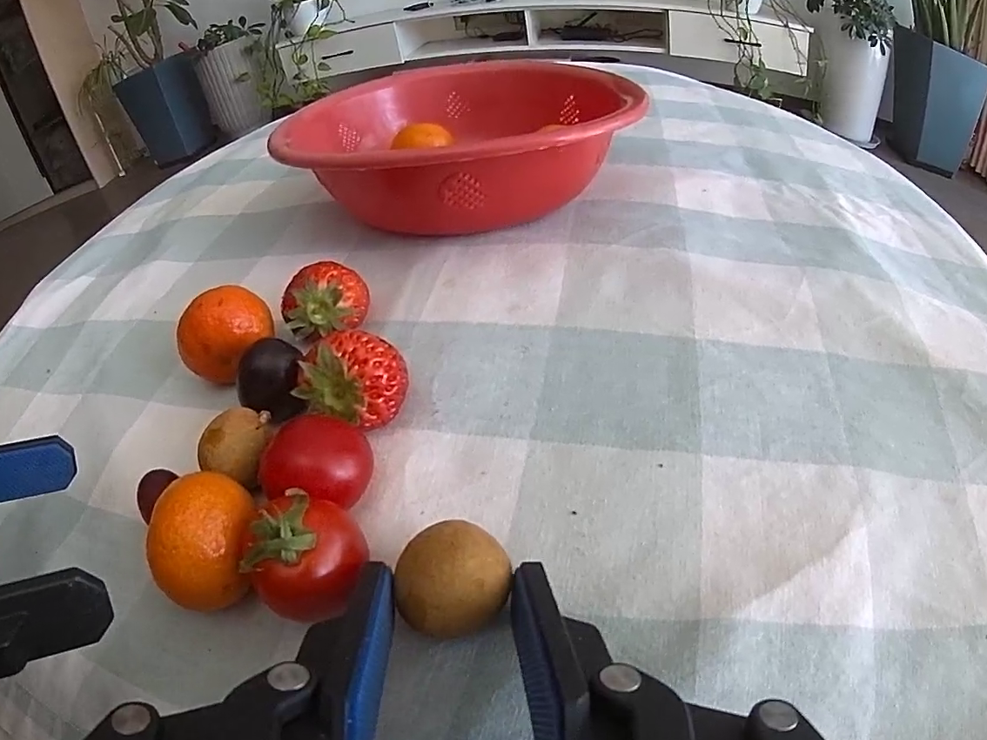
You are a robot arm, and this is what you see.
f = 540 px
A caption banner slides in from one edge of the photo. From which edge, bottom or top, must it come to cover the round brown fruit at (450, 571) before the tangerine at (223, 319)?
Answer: Bottom
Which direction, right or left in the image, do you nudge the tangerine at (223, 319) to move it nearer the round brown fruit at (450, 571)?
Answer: Right
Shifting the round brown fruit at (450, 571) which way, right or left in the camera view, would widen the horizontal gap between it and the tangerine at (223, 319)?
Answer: Right
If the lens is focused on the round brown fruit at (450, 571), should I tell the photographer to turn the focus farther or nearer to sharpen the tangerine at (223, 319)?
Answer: Farther
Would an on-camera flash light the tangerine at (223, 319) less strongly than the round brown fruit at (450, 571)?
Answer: Yes
